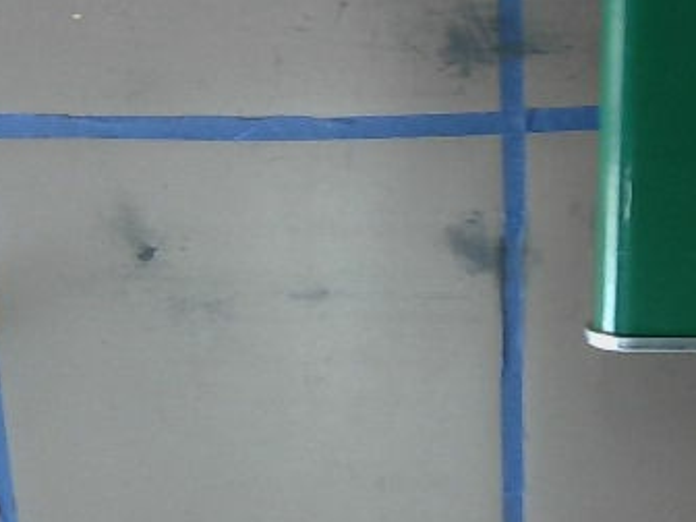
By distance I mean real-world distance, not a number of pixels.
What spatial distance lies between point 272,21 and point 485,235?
130 millimetres

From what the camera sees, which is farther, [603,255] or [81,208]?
[81,208]

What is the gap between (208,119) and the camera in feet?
1.38

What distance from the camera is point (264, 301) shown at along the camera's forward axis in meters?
0.44

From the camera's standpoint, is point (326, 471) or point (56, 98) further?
point (326, 471)

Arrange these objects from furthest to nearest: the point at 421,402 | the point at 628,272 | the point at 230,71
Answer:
the point at 421,402 > the point at 230,71 > the point at 628,272

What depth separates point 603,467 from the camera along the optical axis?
44.1 centimetres

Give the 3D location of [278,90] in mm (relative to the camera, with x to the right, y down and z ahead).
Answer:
(-30, -74, 414)

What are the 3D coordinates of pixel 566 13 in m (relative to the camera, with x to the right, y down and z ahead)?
(0.092, -0.104, 0.393)

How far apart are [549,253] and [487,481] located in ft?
0.37

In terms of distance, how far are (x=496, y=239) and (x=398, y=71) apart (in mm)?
85

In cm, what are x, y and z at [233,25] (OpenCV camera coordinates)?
(-4.9, -10.0, 40.9)

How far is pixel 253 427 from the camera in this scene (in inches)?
17.89

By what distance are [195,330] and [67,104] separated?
0.11 metres

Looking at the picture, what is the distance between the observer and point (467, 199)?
1.368 feet

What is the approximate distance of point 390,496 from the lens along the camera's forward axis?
45.6 centimetres

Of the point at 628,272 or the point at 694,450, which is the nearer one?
the point at 628,272

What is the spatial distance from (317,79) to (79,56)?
0.10 m

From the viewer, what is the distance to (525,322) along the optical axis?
42.8cm

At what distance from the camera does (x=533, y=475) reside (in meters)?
0.45

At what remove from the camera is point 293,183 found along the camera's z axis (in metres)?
0.42

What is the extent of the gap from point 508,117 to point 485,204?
0.04m

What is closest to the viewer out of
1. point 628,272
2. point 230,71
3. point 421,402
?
point 628,272
